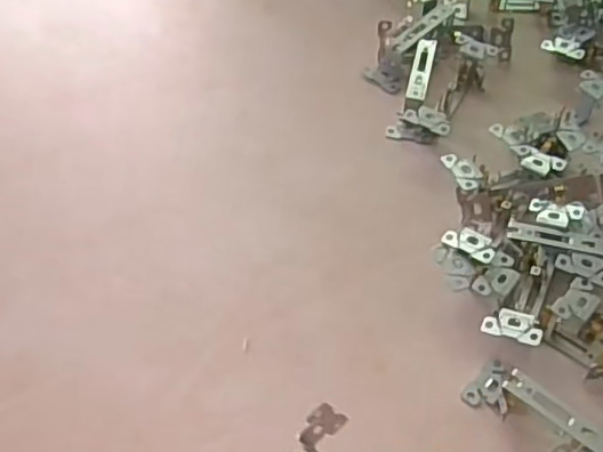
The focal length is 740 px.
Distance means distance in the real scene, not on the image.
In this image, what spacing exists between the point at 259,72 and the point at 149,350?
24.7 cm

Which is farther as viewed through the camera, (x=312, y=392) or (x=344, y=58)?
(x=344, y=58)

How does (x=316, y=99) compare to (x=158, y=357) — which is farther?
(x=316, y=99)

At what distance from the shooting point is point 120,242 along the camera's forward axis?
478mm

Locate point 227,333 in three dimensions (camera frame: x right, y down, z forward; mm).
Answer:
(-42, 62, 433)

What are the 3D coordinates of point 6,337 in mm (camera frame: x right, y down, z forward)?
(-166, 63, 440)

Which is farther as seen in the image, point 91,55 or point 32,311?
point 91,55

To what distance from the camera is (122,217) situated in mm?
490

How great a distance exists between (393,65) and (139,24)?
213mm

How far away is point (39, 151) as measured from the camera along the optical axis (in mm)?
528

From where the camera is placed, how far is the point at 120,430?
1.304 feet

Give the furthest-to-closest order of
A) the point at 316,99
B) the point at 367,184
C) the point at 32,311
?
1. the point at 316,99
2. the point at 367,184
3. the point at 32,311

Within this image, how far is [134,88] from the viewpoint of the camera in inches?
22.23

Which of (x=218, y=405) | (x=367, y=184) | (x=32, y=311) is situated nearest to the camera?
(x=218, y=405)

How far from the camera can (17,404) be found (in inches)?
16.18

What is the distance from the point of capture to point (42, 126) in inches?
21.36

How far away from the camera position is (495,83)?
0.56 meters

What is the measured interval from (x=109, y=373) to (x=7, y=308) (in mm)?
80

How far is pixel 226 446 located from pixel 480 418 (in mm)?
136

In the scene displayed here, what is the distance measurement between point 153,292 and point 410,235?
0.533 feet

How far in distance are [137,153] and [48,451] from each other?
21.1 cm

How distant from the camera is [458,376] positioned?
408 mm

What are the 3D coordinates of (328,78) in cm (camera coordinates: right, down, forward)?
(2.1, -11.4, 56.9)
